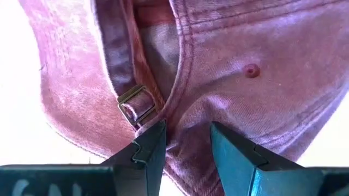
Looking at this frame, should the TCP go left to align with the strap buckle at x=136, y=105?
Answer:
yes
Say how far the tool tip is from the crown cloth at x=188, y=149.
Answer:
Close to 1.8 cm.
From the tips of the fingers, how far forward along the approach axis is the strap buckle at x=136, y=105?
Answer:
1.4 cm more.
